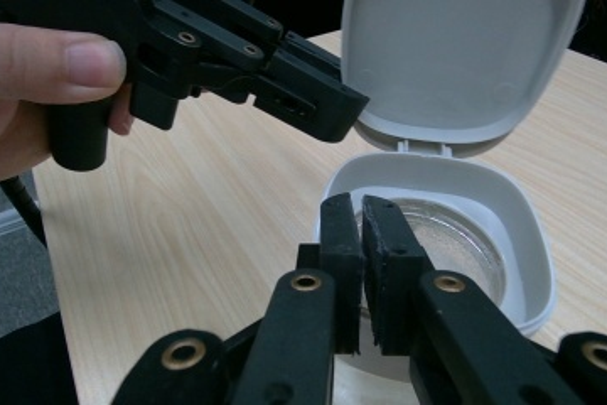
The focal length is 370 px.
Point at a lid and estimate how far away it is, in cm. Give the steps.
Position in the image: (451, 61)
Opposite edges: (343, 77), (548, 77)
Size in pixels = 548 - 343 = 205 px
Physical size ≈ 7.9 cm
Depth = focal length · physical size / size in pixels = 370 · 7.9 / 205 = 14.3 cm
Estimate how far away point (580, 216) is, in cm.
26.3
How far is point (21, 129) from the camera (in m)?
0.16
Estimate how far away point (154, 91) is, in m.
0.14
